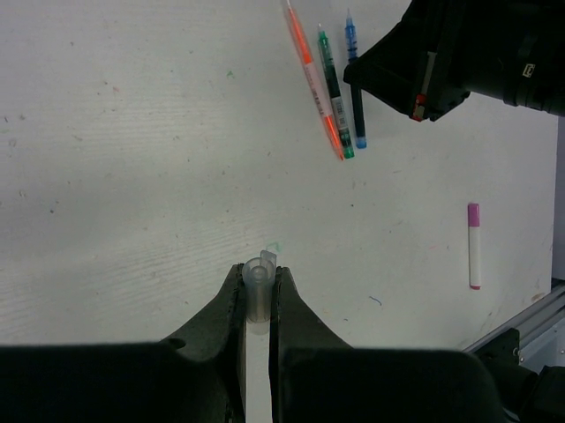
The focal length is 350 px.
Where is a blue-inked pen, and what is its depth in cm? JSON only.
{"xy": [350, 28], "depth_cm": 31.5}
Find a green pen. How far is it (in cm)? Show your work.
Pixel: (330, 74)
Edges: (319, 24), (349, 157)
Size in pixels = √((349 − 319)² + (157 − 24)²) = 136 px
Actual size ≈ 12.2 cm
Depth = focal length × actual size ÷ size in pixels = 350 × 12.2 ÷ 136 = 31.4 cm
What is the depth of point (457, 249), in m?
0.458
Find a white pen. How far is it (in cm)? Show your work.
Pixel: (473, 216)
Edges: (473, 203), (475, 289)
Size in pixels = √((475 − 473)² + (289 − 203)²) = 86 px
Actual size ≈ 12.2 cm
Depth = focal length × actual size ÷ size in pixels = 350 × 12.2 ÷ 86 = 49.7 cm
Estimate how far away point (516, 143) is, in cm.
50.7
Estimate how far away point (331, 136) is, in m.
0.322
